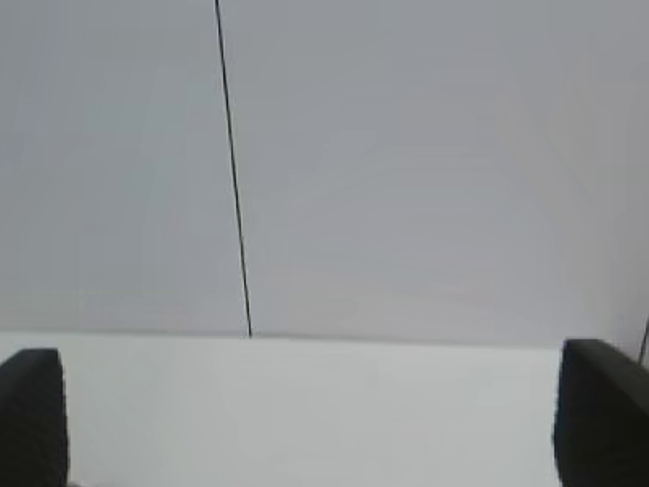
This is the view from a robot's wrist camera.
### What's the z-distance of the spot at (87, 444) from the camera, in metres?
~0.601 metres

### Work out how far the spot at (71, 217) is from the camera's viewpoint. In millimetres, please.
~648 millimetres

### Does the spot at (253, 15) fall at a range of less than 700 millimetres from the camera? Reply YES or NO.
YES

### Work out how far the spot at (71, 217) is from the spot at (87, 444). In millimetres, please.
~174 millimetres

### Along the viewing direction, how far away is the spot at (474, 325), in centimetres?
~66.6 centimetres

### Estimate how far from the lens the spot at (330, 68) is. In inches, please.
~22.5 inches

